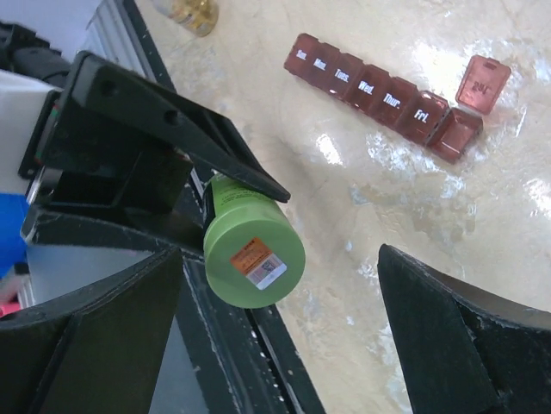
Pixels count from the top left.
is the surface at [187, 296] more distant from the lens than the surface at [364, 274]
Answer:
Yes.
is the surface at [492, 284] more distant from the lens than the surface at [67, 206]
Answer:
Yes.
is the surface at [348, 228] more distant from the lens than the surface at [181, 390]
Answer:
No.
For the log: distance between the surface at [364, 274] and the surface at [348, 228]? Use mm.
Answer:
46 millimetres.
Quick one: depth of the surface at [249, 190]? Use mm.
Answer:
200 millimetres.
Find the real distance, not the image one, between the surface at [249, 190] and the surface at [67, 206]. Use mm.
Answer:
100 millimetres.
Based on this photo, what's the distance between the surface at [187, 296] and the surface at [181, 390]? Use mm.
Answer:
123 millimetres.
